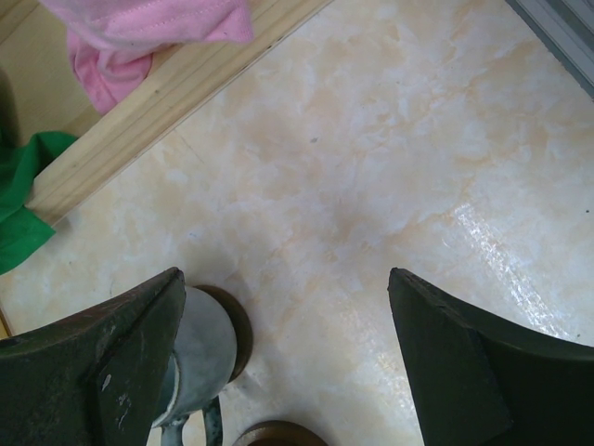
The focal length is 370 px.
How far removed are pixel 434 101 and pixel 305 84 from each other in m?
0.105

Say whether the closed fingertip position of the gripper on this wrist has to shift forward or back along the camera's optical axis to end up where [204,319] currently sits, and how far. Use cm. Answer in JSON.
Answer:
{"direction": "forward", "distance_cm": 11.4}

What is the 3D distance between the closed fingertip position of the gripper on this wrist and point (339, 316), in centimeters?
15.6

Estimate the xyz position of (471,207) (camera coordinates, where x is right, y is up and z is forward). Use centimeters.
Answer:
(12.8, 1.3, 26.4)

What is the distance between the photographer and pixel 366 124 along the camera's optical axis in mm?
289

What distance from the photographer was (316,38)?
0.304m

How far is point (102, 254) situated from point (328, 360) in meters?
0.247

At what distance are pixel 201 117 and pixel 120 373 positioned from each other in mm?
282

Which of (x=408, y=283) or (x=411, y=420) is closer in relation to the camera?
(x=408, y=283)

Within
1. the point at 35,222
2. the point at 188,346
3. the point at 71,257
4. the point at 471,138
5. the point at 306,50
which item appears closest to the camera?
the point at 188,346

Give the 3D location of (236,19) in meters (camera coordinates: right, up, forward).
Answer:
(-0.019, 0.065, 0.113)

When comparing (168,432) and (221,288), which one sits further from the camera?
(221,288)

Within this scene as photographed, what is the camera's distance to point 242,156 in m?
0.321

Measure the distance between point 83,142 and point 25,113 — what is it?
15.5 centimetres

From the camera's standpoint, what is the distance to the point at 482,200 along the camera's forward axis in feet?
0.860

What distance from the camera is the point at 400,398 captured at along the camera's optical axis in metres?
0.275

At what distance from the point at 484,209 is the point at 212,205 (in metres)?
0.222

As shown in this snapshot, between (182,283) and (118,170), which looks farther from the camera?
(118,170)

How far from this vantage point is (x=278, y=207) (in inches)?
12.17

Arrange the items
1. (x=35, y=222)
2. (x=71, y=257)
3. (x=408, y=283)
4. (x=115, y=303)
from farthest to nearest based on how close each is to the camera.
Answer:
1. (x=71, y=257)
2. (x=35, y=222)
3. (x=408, y=283)
4. (x=115, y=303)

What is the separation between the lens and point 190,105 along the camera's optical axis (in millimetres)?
327

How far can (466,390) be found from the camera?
85mm

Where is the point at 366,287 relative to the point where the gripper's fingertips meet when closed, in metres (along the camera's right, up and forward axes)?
(0.058, -0.028, 0.136)

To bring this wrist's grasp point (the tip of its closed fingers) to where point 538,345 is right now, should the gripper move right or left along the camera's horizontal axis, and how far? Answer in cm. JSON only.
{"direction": "right", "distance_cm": 5.3}

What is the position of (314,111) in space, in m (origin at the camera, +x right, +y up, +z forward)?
(0.014, 0.096, 0.302)

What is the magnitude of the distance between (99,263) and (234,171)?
17.4 centimetres

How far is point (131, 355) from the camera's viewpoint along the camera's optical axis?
0.099 meters
